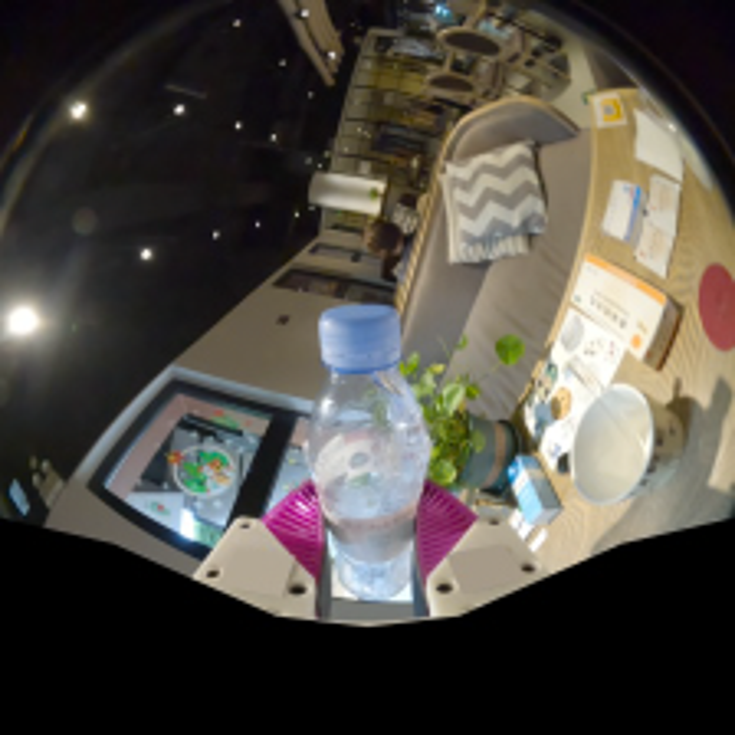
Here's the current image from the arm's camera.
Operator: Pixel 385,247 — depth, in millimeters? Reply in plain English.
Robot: Pixel 385,247 sits 1457 millimeters from the camera.
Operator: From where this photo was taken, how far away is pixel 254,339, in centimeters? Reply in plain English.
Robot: In this image, the depth of pixel 254,339 is roughly 240.8 centimeters.
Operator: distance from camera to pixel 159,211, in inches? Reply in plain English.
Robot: The z-distance from the camera to pixel 159,211 is 64.6 inches.
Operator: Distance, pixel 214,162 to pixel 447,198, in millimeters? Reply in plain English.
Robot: The vector from pixel 214,162 to pixel 447,198 has a length of 2605 millimeters.
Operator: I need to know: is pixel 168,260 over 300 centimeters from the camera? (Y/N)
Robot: N
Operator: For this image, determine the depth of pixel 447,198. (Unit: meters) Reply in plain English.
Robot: The camera sees pixel 447,198 at a depth of 1.050 meters.
